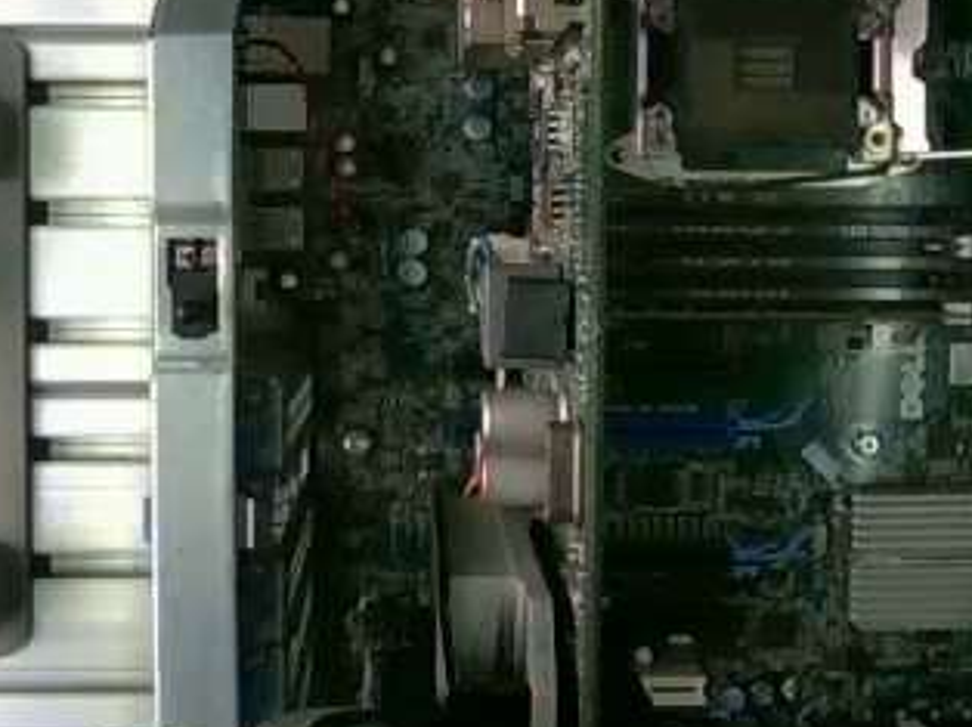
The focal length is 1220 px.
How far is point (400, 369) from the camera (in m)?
0.391
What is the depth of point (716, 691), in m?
0.393
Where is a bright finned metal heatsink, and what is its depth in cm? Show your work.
Position in the image: (914, 539)
Edge pixels: (914, 493), (914, 629)
Apparent size = 629 - 493 = 136 px
Actual size ≈ 4.4 cm
Distance = focal length * actual size / apparent size = 1220 * 4.4 / 136 = 39.5 cm
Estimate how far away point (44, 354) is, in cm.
40.8
